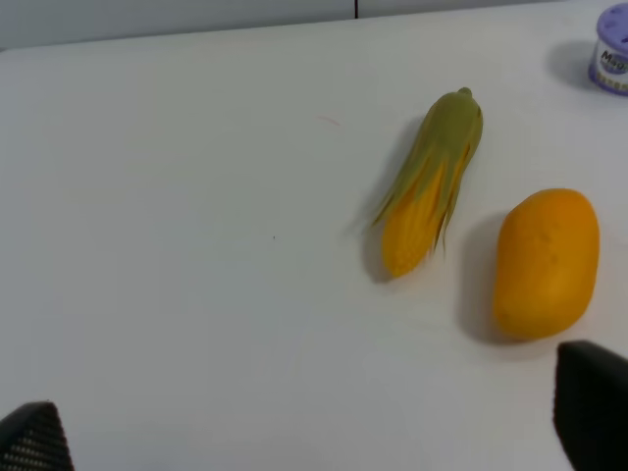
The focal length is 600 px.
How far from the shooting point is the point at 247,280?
17.28 inches

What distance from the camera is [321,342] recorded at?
0.403m

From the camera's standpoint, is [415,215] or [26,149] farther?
[26,149]

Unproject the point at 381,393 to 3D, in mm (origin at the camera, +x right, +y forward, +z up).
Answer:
(43, 378, -102)

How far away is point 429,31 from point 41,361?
478 mm

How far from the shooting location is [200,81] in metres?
0.595

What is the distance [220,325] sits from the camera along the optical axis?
41.5 centimetres

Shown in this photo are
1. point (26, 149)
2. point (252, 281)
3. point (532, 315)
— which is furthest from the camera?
point (26, 149)

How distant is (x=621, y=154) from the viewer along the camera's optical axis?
49.6 centimetres

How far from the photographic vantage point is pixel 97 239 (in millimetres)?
471

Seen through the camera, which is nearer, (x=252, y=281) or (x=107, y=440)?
(x=107, y=440)

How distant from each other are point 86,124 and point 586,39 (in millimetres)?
491

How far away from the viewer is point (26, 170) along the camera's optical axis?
0.525 metres

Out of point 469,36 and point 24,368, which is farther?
point 469,36

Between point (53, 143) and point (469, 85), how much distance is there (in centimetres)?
38.7

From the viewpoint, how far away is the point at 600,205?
0.464 meters

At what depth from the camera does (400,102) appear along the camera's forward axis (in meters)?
0.556

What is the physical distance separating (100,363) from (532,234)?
29.6 cm

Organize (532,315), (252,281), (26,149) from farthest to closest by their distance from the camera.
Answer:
1. (26,149)
2. (252,281)
3. (532,315)

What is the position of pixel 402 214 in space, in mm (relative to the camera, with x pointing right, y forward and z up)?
(63, 414, 12)

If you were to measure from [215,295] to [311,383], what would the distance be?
0.322 feet

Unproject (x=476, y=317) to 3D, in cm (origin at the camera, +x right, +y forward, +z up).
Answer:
(11.2, 41.0, -5.9)

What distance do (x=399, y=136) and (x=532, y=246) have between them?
0.185m
